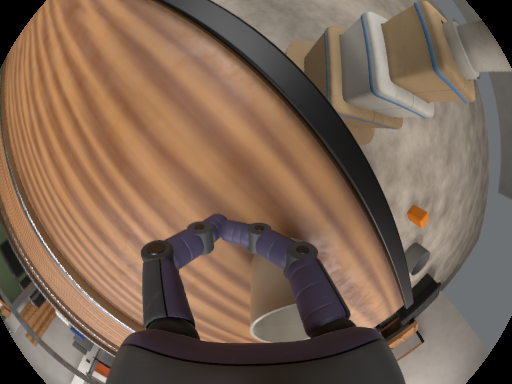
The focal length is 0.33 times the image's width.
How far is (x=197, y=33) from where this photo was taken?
124mm

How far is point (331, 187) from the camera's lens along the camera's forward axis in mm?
186

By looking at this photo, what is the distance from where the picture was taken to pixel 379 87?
0.256 metres

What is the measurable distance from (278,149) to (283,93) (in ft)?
0.187

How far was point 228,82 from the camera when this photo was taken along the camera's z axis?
5.77 inches

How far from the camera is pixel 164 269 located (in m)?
0.065

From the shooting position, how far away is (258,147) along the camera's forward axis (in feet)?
0.555

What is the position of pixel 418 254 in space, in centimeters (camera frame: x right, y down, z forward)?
(165.2, 63.5, 109.6)

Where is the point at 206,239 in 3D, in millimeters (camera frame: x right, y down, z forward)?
(-31, 30, 103)

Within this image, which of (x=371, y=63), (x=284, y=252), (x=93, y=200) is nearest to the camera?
(x=284, y=252)

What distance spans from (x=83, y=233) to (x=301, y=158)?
1.283 ft

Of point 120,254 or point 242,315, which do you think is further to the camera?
point 242,315

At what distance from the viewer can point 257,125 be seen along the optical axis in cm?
16.2

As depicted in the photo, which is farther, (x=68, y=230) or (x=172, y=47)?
(x=68, y=230)

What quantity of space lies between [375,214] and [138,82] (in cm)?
33.1

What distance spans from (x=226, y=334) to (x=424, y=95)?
2.431 ft

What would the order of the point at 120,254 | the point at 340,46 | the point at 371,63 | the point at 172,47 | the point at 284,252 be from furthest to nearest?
the point at 340,46 > the point at 371,63 > the point at 120,254 > the point at 172,47 > the point at 284,252

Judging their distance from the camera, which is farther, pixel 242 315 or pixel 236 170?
pixel 242 315

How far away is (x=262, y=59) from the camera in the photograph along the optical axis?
12.5 cm

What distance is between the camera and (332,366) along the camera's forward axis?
21 mm

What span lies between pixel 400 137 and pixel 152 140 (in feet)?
4.759

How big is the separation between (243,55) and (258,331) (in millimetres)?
270

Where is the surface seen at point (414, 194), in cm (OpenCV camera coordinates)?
(141.4, 2.2, 106.5)
